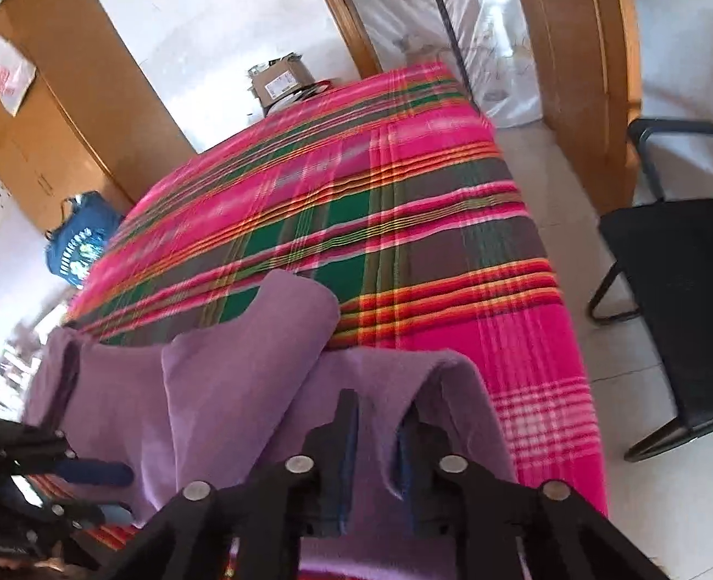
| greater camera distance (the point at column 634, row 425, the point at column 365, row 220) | The point at column 634, row 425 |
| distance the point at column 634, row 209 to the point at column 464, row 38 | 52.4 in |
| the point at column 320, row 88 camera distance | 47.1 in |
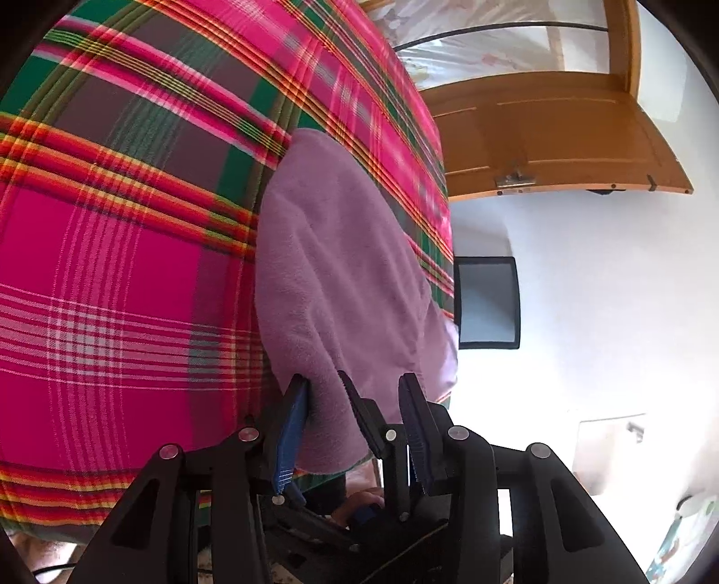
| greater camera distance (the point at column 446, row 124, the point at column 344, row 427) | The point at column 446, row 124 |
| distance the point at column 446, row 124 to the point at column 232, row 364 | 63.9 in |
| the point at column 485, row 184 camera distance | 40.6 in |
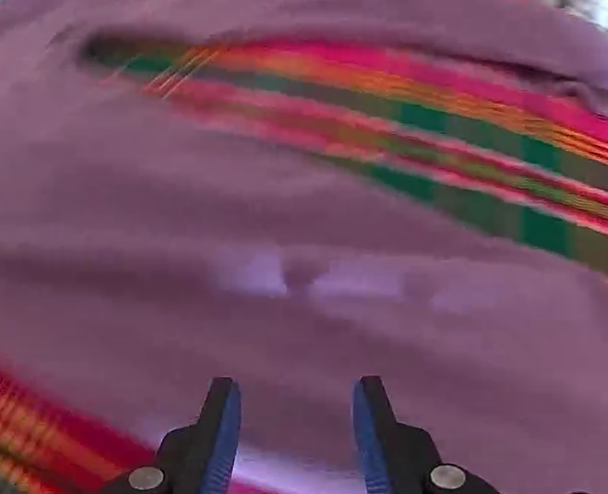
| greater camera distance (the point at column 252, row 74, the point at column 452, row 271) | The point at column 252, row 74 |
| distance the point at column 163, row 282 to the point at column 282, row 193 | 2.4 in |
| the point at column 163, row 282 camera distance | 6.5 in |
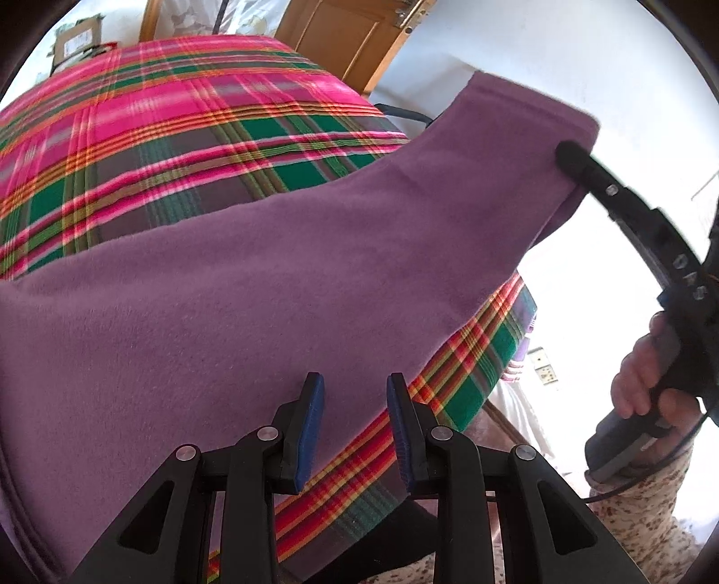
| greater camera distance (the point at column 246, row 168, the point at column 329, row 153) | The point at column 329, row 153 |
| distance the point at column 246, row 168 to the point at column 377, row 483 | 8.7 in |
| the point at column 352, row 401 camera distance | 5.1 in |
